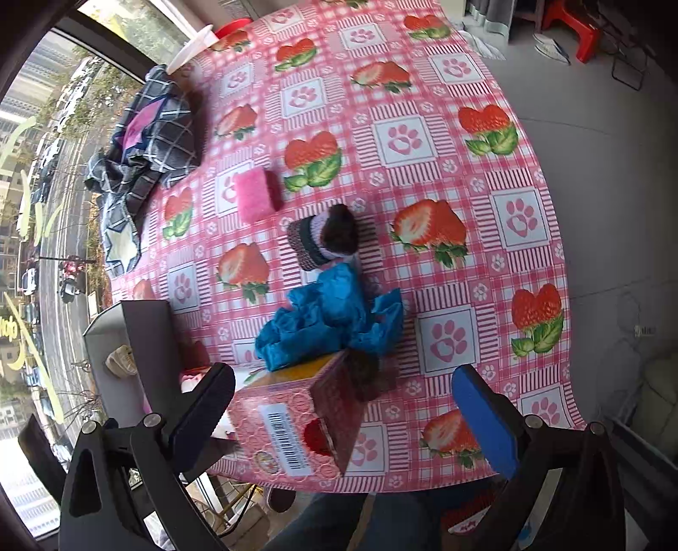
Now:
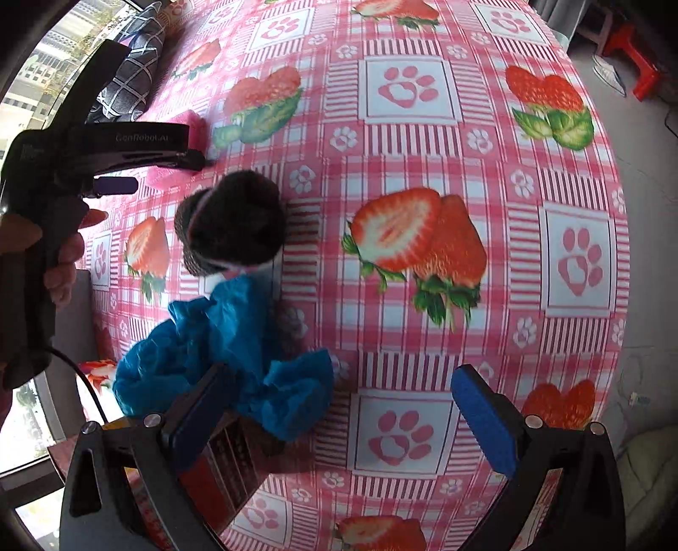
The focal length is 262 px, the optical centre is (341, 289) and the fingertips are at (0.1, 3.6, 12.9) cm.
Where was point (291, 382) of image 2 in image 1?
[387, 306]
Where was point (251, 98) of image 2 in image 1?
[305, 156]
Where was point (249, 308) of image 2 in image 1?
[353, 277]
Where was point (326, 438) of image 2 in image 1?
[404, 354]
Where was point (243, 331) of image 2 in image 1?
[353, 288]
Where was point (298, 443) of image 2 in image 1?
[386, 368]
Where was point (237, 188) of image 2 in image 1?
[339, 213]
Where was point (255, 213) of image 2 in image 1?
[348, 226]
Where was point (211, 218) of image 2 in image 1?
[330, 230]
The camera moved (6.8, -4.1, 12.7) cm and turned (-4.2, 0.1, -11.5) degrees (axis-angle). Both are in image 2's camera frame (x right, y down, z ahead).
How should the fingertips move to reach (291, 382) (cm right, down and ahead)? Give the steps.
Same point in image 1: (387, 306)
Lens distortion: small
Corrected for the turn = (387, 306) rotated by (4.2, -0.1, 11.5) degrees = (384, 296)
Parallax in x = 384 - 291 = 93 px
Pixels from centre = 384 - 341 = 43 px
Depth = (focal length * move right - pixels from centre * move ahead) / parallax = (262 * 6.8 - 43 * 12.7) / 93 = (1781.6 - 546.1) / 93 = 1235.5 / 93 = 13.3 cm
Right of the camera ≈ -2.7 cm
Down from the camera ≈ 5.0 cm
From the fingertips = (right, down, depth) - fingertips = (-2.7, 5.0, 13.3) - (0.1, 3.6, 12.9) = (-2.8, 1.4, 0.4) cm
If I closed now, would that point be between the fingertips? maybe
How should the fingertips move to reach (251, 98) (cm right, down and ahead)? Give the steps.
Same point in image 1: (305, 156)
Lens distortion: too large to triangulate
Estimated depth ≈ 17.1 cm
Right of the camera ≈ -7.9 cm
Down from the camera ≈ -16.5 cm
From the fingertips = (right, down, depth) - fingertips = (-7.9, -16.5, 17.1) - (0.1, 3.6, 12.9) = (-8.0, -20.1, 4.2) cm
If I closed now, would that point be between the fingertips? no
